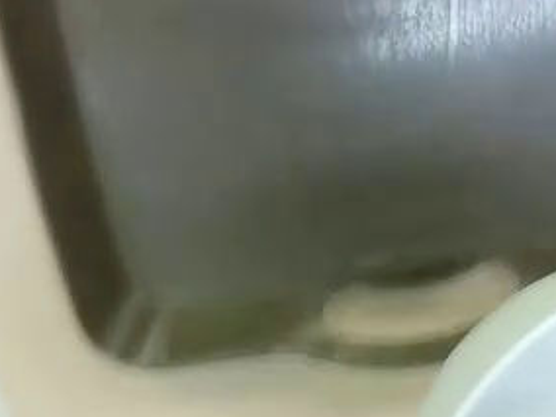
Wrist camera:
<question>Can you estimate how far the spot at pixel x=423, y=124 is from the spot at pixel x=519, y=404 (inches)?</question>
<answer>6 in</answer>
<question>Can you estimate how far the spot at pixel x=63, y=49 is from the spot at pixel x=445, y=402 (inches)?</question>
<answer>9 in</answer>
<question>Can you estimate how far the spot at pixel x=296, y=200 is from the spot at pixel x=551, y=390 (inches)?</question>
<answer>6 in</answer>
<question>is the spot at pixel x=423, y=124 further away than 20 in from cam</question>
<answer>No</answer>
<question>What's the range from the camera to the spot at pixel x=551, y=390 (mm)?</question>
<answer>142 mm</answer>
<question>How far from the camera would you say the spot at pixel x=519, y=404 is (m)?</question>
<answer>0.14 m</answer>
